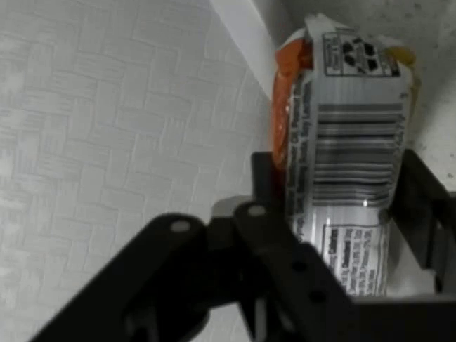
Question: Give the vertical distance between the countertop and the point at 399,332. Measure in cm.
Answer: 12 cm

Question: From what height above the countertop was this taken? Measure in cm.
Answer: 18 cm

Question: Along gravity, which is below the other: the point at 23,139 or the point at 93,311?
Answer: The point at 23,139

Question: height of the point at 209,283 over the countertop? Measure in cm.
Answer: 8 cm

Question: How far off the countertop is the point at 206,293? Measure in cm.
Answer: 8 cm

